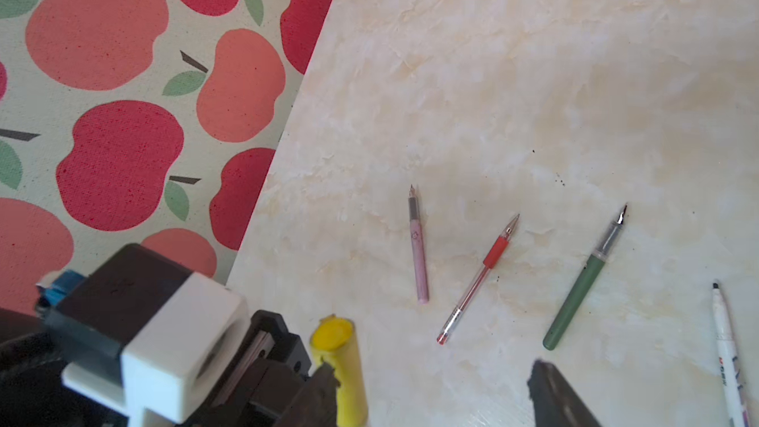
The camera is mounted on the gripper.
**A person stands opposite the camera, facing it. Is 'reach left from the yellow cap at (x=334, y=347)' the right advice for getting the dark green pen at (x=599, y=254)?
Options: no | yes**
yes

**In a mirror-image copy of this photo, is the lilac-pink pen at (x=413, y=202) to the right or left of the dark green pen at (x=599, y=254)?
Options: right | left**
right

**In a camera coordinate system whose z axis points into the scene, would the lilac-pink pen at (x=413, y=202) sit at a lower z than the yellow cap at (x=334, y=347)?
Options: no | yes**
no

**Which of the dark green pen at (x=599, y=254) or the yellow cap at (x=334, y=347) could a straight wire from the camera reach using the shorter length?
Options: the yellow cap | the dark green pen**
the yellow cap

